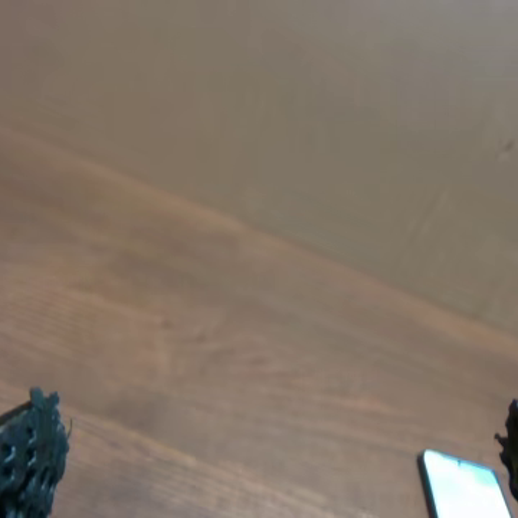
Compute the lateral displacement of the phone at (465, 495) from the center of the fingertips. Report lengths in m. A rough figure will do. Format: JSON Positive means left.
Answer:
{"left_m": -0.15}
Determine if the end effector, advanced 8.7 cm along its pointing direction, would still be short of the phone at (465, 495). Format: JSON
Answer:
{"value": true}
